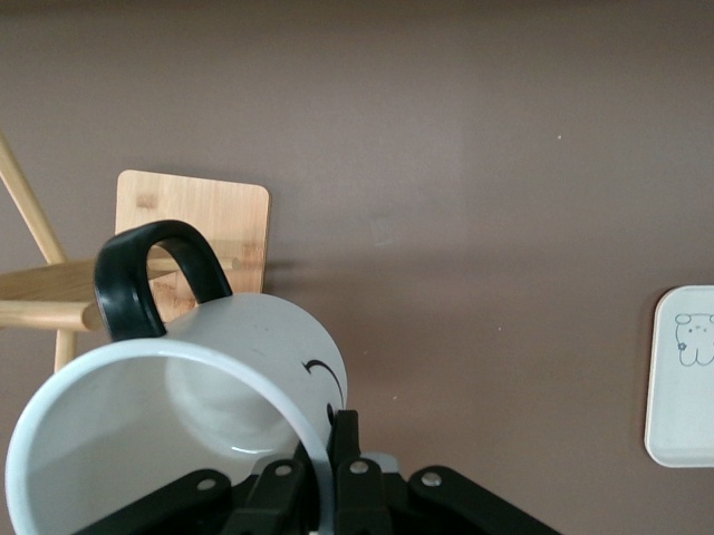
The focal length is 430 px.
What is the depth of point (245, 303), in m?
0.162
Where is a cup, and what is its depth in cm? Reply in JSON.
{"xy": [221, 389], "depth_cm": 19.4}
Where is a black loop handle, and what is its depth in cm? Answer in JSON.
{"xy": [123, 290], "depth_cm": 11.9}
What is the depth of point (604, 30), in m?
0.454
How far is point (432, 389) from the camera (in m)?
0.501
